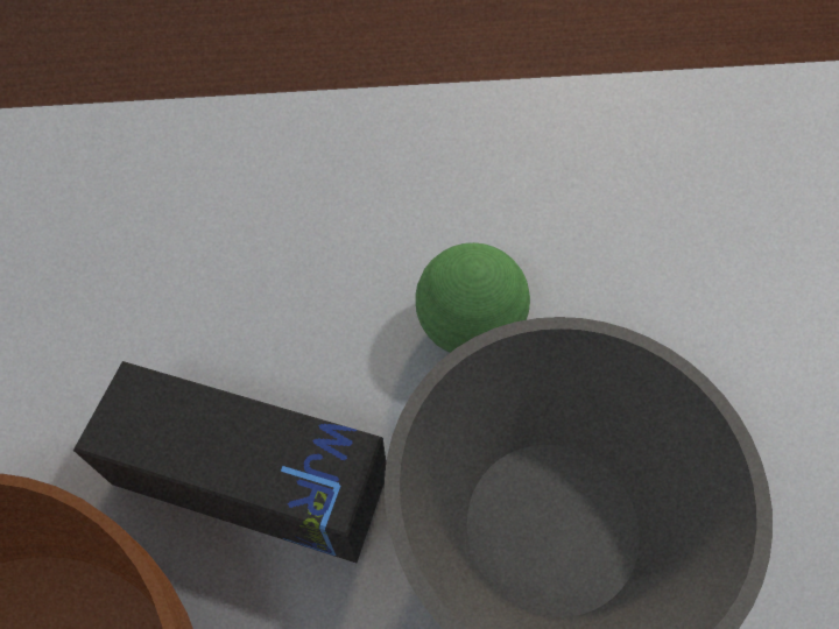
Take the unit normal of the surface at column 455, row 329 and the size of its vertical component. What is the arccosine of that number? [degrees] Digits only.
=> 63
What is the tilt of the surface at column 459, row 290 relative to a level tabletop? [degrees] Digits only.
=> 25
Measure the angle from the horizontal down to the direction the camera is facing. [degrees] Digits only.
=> 60
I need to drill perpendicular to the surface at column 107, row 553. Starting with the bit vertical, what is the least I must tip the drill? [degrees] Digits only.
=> 73
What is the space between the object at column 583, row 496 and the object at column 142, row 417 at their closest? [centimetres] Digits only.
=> 1
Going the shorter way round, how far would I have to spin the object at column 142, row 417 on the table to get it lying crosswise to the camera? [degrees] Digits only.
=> 17
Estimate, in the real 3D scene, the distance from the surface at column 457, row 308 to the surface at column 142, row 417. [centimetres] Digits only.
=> 10
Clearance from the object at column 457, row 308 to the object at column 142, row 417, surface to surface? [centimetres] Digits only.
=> 4
